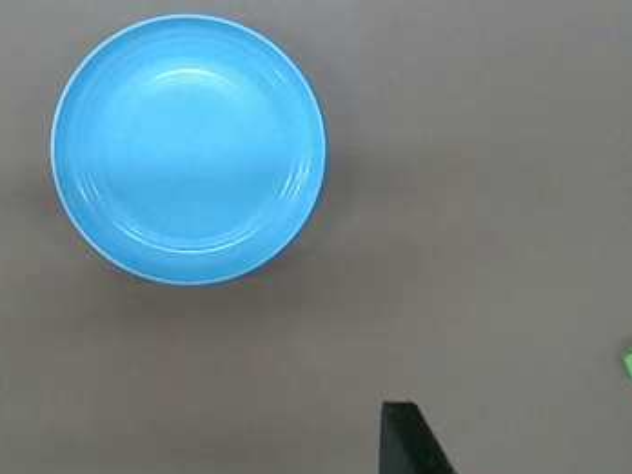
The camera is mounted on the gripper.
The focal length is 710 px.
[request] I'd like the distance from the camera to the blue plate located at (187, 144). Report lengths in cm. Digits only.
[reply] 52.2
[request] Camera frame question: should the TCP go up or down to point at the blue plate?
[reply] up
